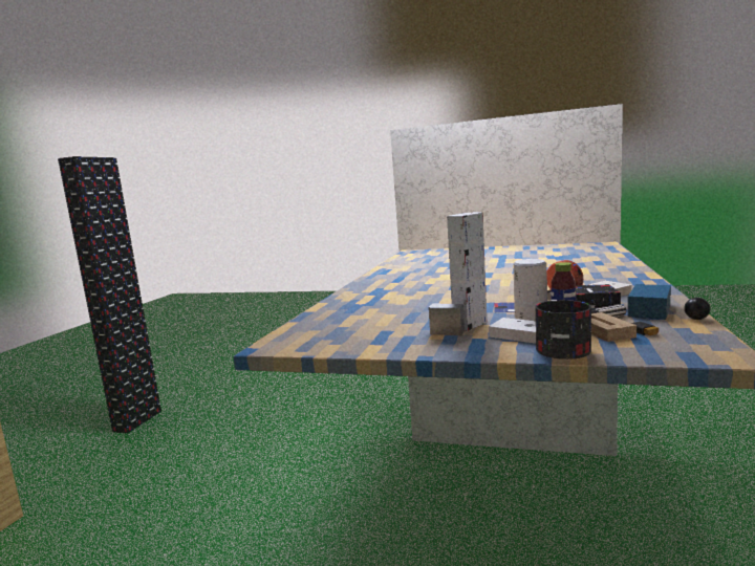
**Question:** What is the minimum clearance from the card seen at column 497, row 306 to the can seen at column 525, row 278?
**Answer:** 1.0 inches

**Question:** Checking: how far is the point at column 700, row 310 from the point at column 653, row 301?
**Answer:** 3.1 inches

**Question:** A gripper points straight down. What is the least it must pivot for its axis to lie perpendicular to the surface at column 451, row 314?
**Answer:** 90°

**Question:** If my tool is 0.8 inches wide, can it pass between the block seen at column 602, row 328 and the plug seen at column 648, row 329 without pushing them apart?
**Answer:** no

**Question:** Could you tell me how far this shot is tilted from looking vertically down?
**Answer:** 79°

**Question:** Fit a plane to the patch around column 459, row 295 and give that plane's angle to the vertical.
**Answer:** 0°

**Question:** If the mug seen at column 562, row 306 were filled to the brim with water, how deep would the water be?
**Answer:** 2.9 inches

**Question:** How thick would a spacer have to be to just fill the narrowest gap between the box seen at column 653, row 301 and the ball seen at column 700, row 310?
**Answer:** 1.1 inches

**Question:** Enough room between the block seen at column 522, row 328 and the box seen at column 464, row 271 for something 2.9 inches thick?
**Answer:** no

